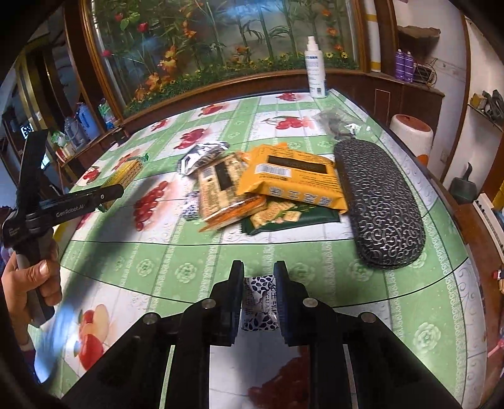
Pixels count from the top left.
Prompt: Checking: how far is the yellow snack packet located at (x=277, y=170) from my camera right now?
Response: 16.7 cm

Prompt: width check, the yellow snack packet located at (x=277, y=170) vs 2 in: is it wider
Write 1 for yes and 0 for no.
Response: 1

